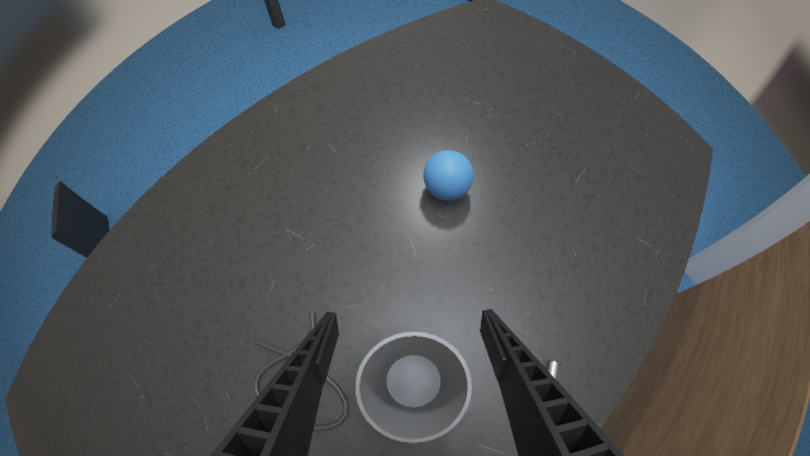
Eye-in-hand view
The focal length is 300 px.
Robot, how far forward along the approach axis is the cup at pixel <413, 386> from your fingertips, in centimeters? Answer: Approx. 7.5 centimeters.
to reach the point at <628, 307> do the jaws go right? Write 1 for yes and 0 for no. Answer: 1
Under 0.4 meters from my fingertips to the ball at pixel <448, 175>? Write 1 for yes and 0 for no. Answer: 1
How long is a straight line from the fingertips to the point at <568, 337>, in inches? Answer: 8.9 inches, roughly.
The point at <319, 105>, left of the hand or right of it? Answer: From what I can see, left.
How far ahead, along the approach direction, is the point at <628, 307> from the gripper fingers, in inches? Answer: Roughly 4.5 inches ahead of the tips.
